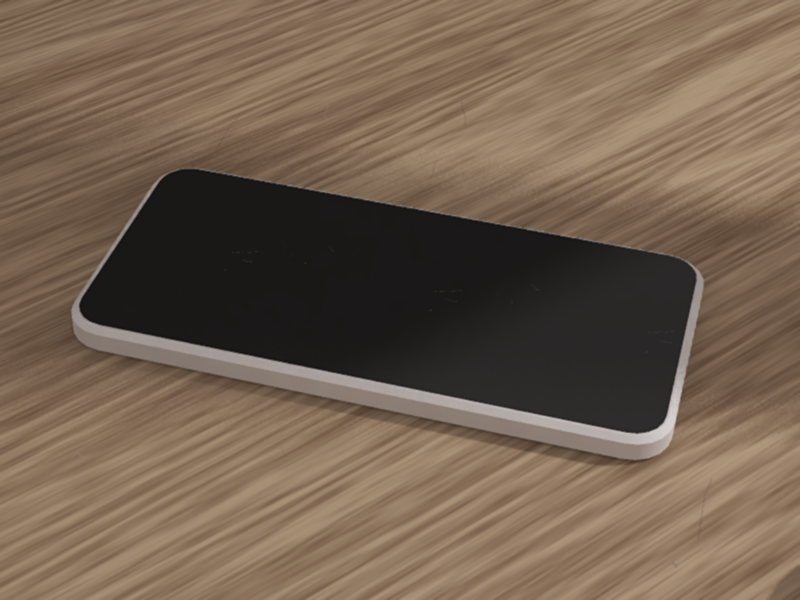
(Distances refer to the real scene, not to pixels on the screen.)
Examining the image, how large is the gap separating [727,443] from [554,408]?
0.043 m

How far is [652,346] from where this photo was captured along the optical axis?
1.346 ft

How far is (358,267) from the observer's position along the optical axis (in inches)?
16.99

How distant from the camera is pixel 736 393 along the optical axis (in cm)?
41.0

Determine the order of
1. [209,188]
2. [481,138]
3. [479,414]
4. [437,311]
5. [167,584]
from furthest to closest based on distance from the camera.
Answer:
[481,138] → [209,188] → [437,311] → [479,414] → [167,584]

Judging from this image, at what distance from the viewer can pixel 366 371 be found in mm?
401

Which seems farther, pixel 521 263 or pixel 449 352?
pixel 521 263

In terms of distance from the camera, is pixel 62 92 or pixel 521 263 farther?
pixel 62 92

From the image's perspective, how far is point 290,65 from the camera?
52.2cm

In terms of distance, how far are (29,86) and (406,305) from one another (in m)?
0.159

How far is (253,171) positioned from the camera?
1.566 ft

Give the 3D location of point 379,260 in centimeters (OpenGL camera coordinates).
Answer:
(-0.5, 1.0, -43.4)

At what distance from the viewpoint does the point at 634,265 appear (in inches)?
17.12

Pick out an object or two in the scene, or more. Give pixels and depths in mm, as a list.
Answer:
- phone [400,310]: 419 mm

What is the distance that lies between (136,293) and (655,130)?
170 millimetres

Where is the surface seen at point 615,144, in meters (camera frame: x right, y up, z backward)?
(0.064, 0.046, -0.492)

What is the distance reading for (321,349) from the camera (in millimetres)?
406

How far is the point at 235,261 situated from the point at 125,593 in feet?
0.348
